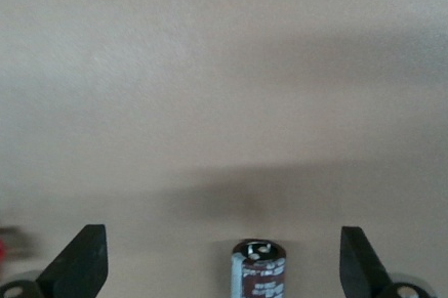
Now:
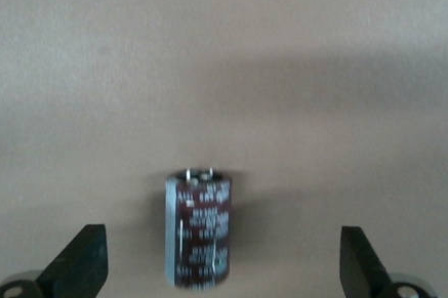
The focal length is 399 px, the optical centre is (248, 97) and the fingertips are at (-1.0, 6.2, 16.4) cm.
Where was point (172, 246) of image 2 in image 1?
out of view
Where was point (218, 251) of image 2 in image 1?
out of view
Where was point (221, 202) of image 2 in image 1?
[278, 275]
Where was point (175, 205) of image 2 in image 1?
[241, 278]
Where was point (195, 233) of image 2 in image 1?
out of view
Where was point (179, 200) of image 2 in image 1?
[244, 275]
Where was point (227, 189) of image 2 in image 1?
[282, 265]
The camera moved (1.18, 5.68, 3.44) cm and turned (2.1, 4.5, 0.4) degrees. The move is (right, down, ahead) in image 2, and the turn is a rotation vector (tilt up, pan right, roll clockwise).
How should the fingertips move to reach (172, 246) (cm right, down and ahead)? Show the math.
Match in image 1: out of view, so can't triangulate
Depth by eye: about 17.2 cm
Right of the camera = (x - centre x) * depth / focal length = (172 - 248) * 17.2 / 399 = -3.3 cm
Down from the camera = (y - centre y) * depth / focal length = (246 - 97) * 17.2 / 399 = 6.4 cm
Offset = (right, down, depth) - fingertips = (-3.3, 6.4, 17.2) - (-1.0, 6.2, 16.4) = (-2.3, 0.2, 0.8) cm
Between the fingers? maybe
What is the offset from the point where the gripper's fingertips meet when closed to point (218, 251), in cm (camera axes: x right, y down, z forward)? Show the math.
Match in image 1: out of view, so can't triangulate
Depth by eye: about 17.2 cm
Right of the camera = (x - centre x) * depth / focal length = (218 - 248) * 17.2 / 399 = -1.3 cm
Down from the camera = (y - centre y) * depth / focal length = (251 - 97) * 17.2 / 399 = 6.6 cm
Offset = (right, down, depth) - fingertips = (-1.3, 6.6, 17.2) - (-1.0, 6.2, 16.4) = (-0.3, 0.4, 0.8) cm
Between the fingers? maybe
